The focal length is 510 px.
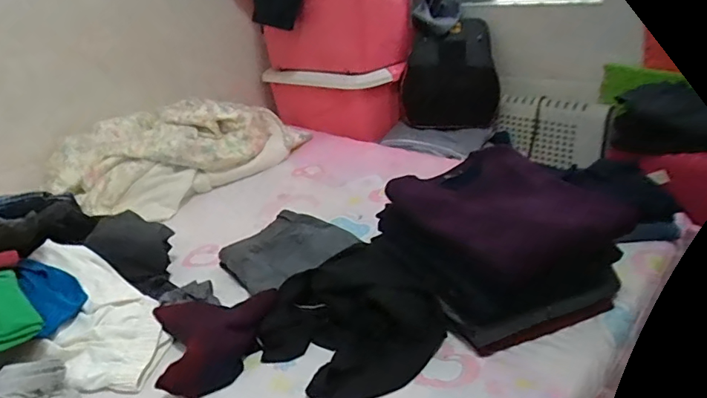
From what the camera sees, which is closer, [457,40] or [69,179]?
[69,179]

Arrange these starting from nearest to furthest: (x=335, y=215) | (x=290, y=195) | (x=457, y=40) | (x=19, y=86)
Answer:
1. (x=335, y=215)
2. (x=290, y=195)
3. (x=19, y=86)
4. (x=457, y=40)

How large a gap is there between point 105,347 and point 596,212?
82.6 cm

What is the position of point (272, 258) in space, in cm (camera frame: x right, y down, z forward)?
(-16.6, 12.2, 105.2)

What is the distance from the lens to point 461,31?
1.79m

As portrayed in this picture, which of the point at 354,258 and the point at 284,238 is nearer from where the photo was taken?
the point at 354,258

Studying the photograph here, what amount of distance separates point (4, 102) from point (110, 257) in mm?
863

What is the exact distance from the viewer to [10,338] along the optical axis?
81.2cm

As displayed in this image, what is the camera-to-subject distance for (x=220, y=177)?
1.52 m

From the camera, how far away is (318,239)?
42.20 inches

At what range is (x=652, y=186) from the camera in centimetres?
123.3

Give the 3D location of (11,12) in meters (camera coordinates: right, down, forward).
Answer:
(-1.058, -0.578, 1.580)

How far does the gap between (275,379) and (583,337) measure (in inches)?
19.14

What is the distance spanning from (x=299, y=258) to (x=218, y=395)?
1.080 ft

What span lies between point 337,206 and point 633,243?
2.240 ft

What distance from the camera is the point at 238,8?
2005 mm

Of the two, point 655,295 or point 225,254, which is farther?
point 225,254

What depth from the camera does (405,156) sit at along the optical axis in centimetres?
155.5

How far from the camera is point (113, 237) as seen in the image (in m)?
1.07

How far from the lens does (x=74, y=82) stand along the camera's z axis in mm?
1708

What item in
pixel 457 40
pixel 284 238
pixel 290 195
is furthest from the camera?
pixel 457 40

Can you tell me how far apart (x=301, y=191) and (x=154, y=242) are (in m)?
0.46

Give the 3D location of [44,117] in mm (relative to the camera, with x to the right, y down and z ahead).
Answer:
(-1007, -265, 1667)
